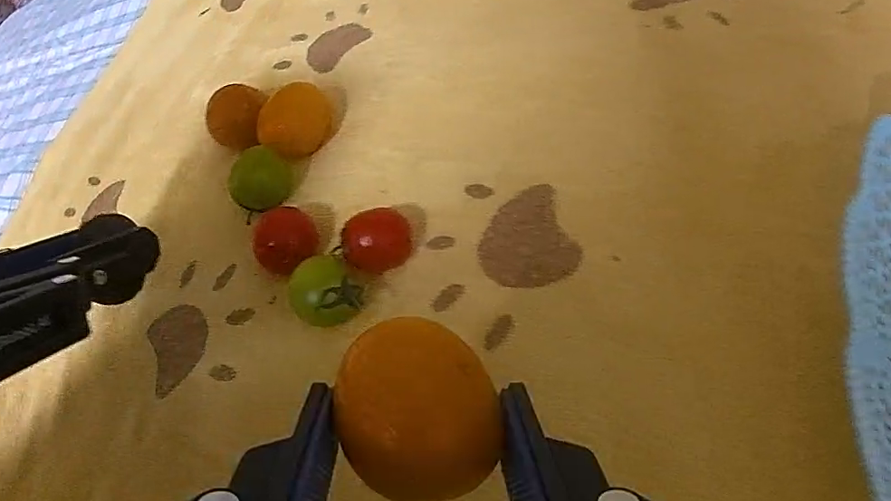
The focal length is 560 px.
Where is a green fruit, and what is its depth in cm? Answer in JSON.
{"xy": [261, 180], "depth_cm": 24.1}
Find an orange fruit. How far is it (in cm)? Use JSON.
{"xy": [416, 405], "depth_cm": 10.7}
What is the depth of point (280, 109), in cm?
25.4
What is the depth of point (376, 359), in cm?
11.4
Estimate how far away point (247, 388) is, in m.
0.208
